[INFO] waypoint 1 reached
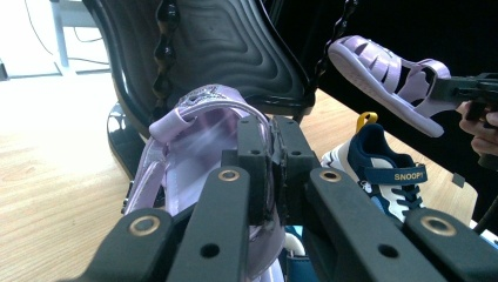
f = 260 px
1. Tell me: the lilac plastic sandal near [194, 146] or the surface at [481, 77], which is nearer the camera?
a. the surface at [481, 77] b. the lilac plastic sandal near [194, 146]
b
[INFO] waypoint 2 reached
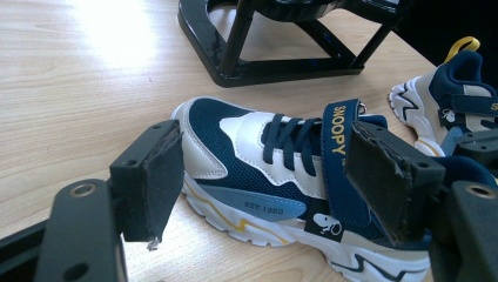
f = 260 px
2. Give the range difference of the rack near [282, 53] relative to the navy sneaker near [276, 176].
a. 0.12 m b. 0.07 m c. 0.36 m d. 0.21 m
d
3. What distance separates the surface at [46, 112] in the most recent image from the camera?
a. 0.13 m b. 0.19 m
b
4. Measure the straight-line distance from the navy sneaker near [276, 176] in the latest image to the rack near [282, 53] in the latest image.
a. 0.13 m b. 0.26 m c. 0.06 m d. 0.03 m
b
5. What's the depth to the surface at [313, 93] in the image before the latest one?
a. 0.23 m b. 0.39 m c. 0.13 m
b
